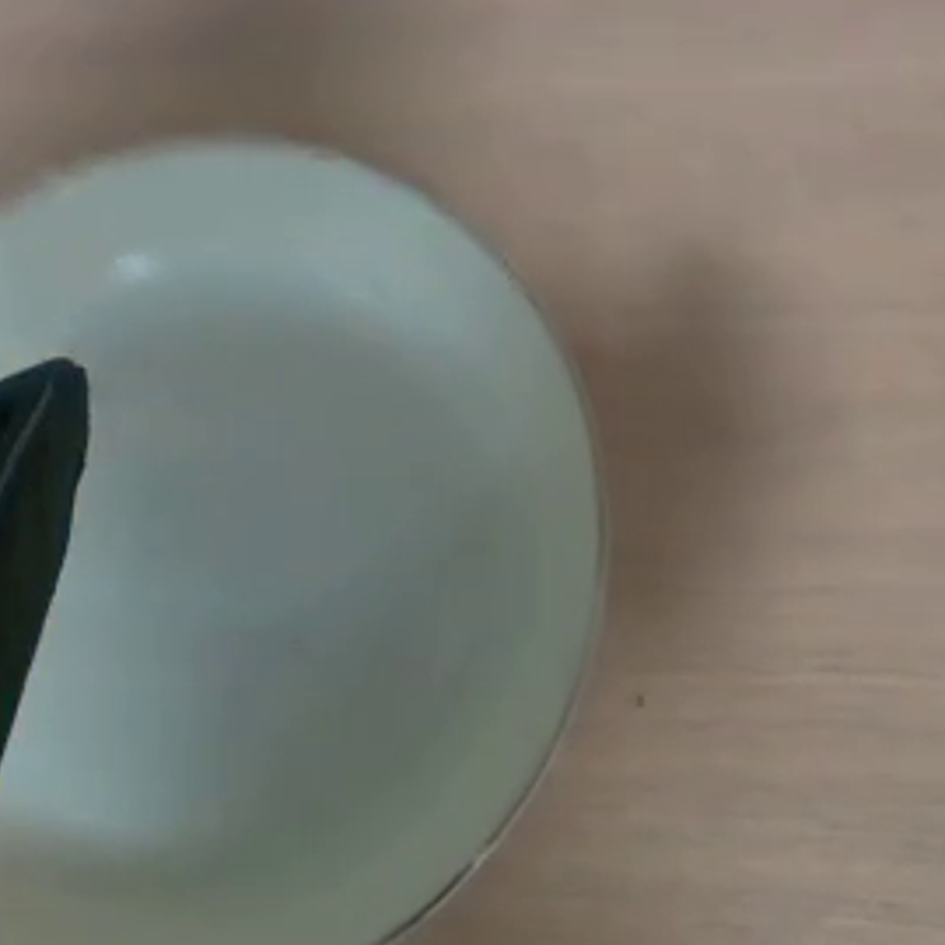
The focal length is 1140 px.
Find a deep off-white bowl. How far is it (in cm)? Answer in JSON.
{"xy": [323, 617], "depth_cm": 21.1}
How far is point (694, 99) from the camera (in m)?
0.24
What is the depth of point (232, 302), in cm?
24.3
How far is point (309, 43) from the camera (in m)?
0.27
